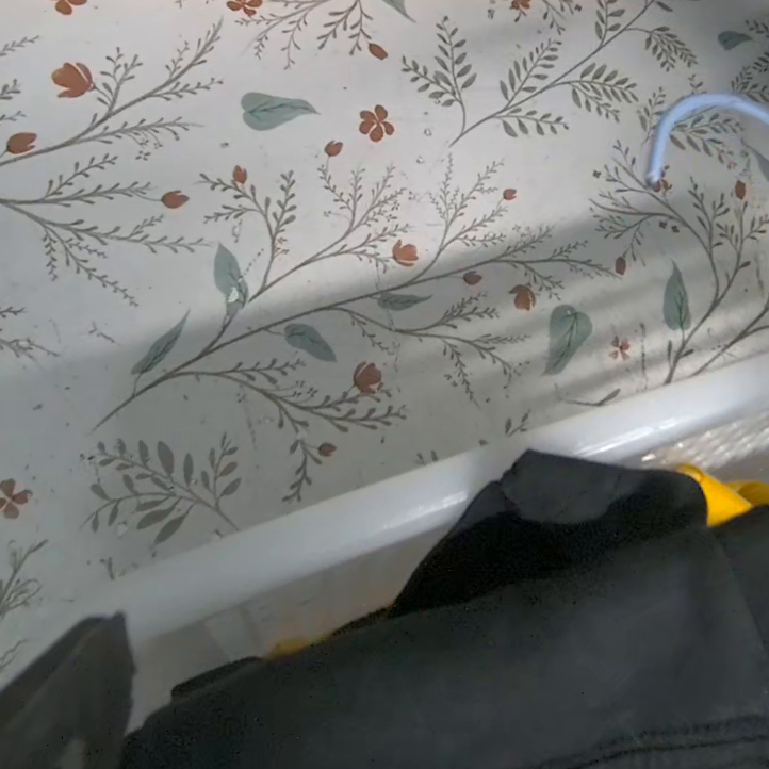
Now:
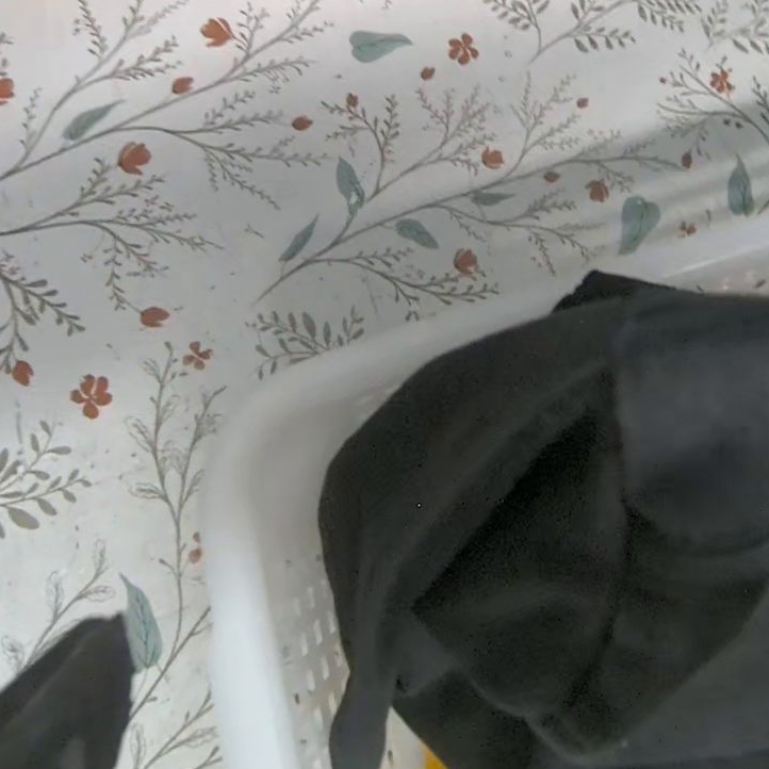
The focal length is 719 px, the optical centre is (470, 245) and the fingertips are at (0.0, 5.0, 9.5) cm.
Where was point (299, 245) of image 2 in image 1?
[160, 353]
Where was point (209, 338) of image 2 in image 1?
[28, 474]
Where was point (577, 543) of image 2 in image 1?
out of view
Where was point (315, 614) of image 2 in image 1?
out of view
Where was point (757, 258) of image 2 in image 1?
[721, 420]
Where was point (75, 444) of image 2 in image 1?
out of view
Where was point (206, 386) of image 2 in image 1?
[18, 540]
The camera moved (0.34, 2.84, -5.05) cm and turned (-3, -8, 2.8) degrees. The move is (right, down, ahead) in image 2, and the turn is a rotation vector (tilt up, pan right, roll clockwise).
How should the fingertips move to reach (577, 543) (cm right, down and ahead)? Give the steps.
Match in image 1: out of view, so can't triangulate
Estimated depth ~ 14.0 cm
Right of the camera ~ 2.1 cm
Down from the camera ~ 5.4 cm
From the fingertips = (right, down, depth) - fingertips = (2.1, 5.4, 14.0) - (0.0, 5.0, 9.5) = (2.1, 0.4, 4.5) cm
Between the fingers? no
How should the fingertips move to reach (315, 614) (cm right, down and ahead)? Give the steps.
Match in image 1: out of view, so can't triangulate
Estimated depth ~ 23.3 cm
Right of the camera ~ -5.0 cm
Down from the camera ~ 11.2 cm
From the fingertips = (right, down, depth) - fingertips = (-5.0, 11.2, 23.3) - (0.0, 5.0, 9.5) = (-5.0, 6.2, 13.8) cm
Between the fingers? no
